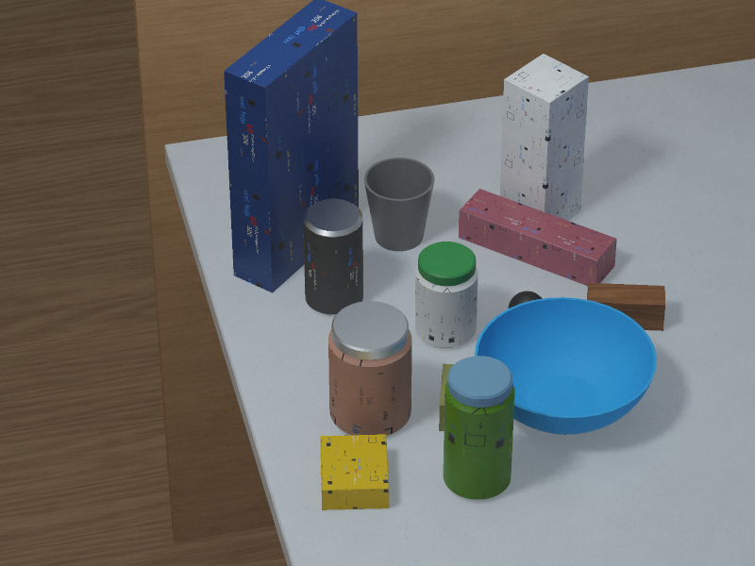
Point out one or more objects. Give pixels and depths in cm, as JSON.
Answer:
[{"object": "bowl", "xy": [570, 362], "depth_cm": 287.2}, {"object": "jar", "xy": [445, 294], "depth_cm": 284.7}]

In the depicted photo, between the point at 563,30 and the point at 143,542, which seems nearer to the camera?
the point at 563,30

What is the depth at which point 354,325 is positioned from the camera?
8.986ft

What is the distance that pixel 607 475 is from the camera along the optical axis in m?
2.749

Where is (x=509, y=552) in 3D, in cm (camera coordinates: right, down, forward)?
(13.4, 27.4, 266.4)

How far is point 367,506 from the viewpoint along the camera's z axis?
2.707m

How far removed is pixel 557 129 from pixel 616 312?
0.796 ft

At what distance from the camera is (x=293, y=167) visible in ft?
9.541

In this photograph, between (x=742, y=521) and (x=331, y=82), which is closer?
(x=742, y=521)

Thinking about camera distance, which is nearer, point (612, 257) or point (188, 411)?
point (612, 257)

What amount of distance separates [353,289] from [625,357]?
1.038 ft

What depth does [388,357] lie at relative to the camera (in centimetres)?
272.4

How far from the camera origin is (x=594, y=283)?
9.616 feet

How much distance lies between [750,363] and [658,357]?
0.102 metres

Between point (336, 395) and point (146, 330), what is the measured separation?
54.97 inches

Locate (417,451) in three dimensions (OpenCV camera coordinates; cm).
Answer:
(4.3, 17.9, 277.8)

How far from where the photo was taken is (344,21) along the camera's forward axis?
2887 mm

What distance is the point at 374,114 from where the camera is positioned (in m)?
3.240
